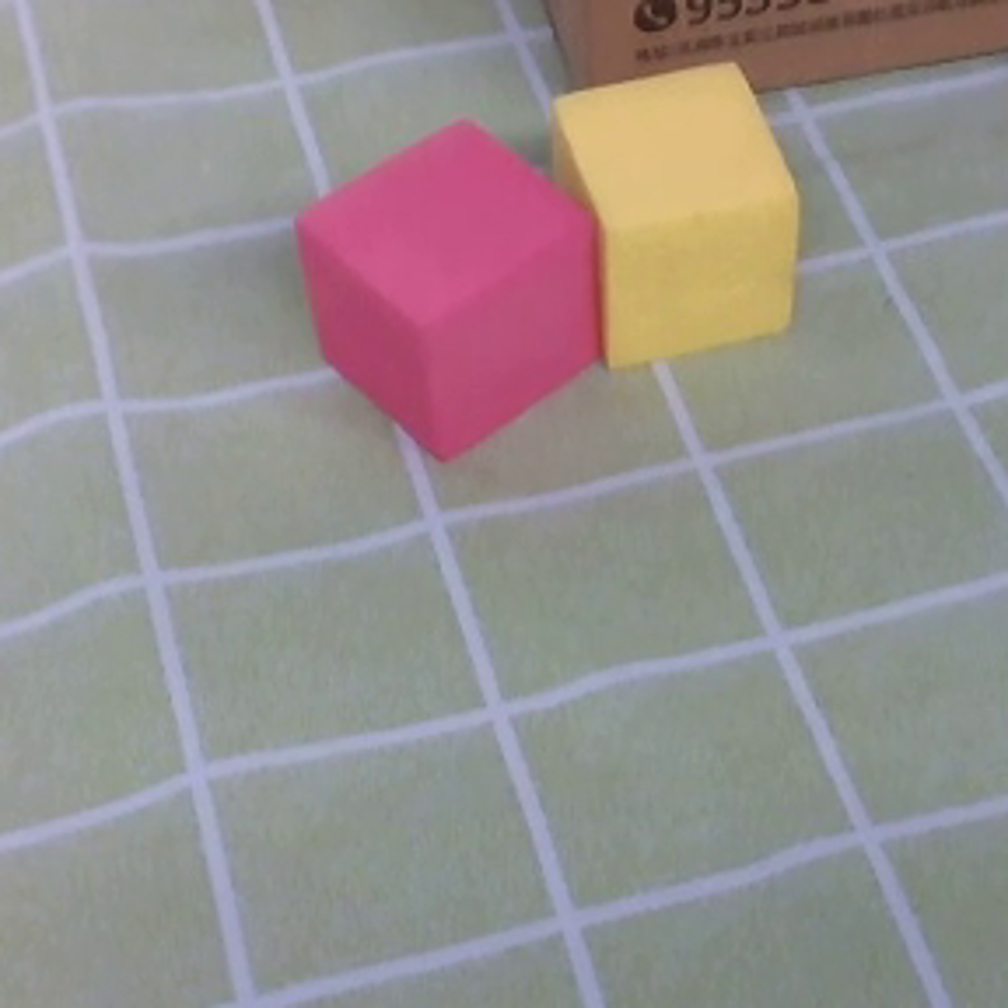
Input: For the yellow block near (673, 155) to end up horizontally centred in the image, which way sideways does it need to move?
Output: Left.
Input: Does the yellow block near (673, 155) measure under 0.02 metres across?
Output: No.
